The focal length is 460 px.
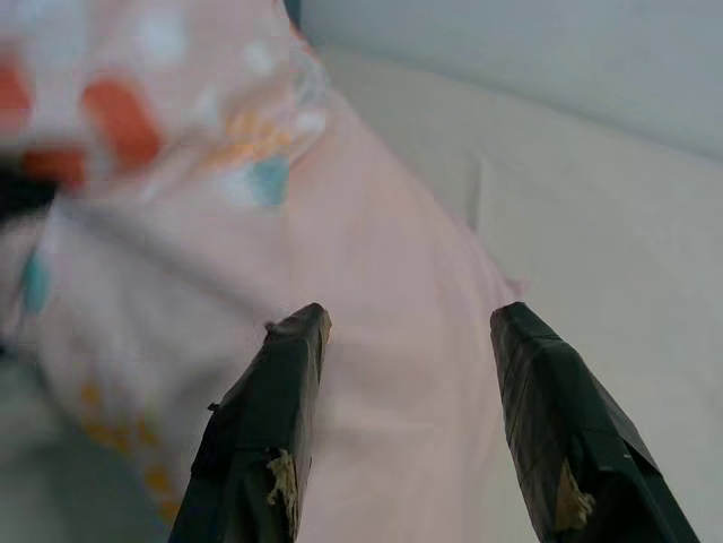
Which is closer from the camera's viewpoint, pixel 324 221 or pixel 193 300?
pixel 193 300

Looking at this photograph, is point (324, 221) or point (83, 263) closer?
point (83, 263)

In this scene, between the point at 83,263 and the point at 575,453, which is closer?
the point at 575,453

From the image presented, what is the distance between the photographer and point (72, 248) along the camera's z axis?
0.179 metres

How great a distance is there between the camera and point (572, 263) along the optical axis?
0.493 metres

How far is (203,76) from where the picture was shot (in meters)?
0.198

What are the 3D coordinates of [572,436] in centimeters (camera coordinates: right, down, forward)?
(3.1, 2.5, 6.6)

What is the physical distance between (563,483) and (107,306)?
0.171 metres

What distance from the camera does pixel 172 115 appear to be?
0.187 meters

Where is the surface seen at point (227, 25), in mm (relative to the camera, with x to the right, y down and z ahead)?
(-62, -111, 210)

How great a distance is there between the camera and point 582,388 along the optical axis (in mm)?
73

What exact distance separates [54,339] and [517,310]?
0.579ft

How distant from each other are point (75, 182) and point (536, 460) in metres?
0.182

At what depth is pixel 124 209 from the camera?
0.180 m

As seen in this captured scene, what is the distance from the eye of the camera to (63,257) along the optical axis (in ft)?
0.584

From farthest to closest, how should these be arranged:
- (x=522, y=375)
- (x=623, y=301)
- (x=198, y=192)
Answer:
(x=623, y=301), (x=198, y=192), (x=522, y=375)

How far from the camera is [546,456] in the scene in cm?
7.4

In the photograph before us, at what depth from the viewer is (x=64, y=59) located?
0.163 m

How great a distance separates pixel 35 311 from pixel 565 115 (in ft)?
2.732

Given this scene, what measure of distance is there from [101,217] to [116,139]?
1.23 inches

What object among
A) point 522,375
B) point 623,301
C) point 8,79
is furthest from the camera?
point 623,301

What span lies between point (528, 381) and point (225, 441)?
54 millimetres

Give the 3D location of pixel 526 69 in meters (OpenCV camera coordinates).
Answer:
(0.301, -0.356, 0.827)
